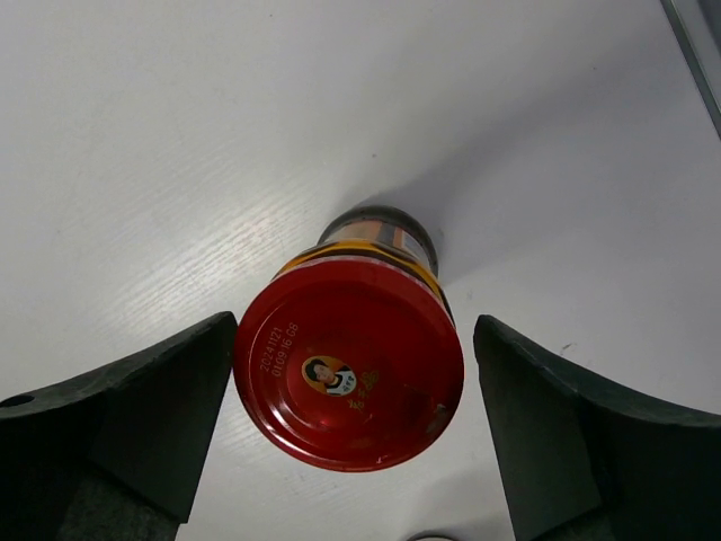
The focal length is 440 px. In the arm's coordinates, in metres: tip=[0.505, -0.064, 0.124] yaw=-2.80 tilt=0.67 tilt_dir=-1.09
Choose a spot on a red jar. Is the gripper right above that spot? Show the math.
Red jar: at (349, 378)
Going straight down, the gripper lands at: (354, 323)
Offset right in the picture: about 0.002 m
Offset up in the picture: about -0.009 m
Picture right, in the arm's axes = (cos(yaw), sin(yaw)) = (cos(-2.80), sin(-2.80)) = (-0.942, -0.335)
Picture up, in the arm's axes = (-sin(yaw), cos(yaw)) = (0.335, -0.942)
Move = offset right * picture right + offset up * picture up = 0.002 * (-0.942, -0.335) + (-0.009) * (0.335, -0.942) = (-0.005, 0.008) m
Target = tip + move = (0.505, -0.064) + (-0.005, 0.008) = (0.500, -0.056) m
Length of the move = sqrt((-0.005)^2 + 0.008^2) = 0.009 m
Lined up (within 0.02 m)? 0.009 < 0.02, so yes
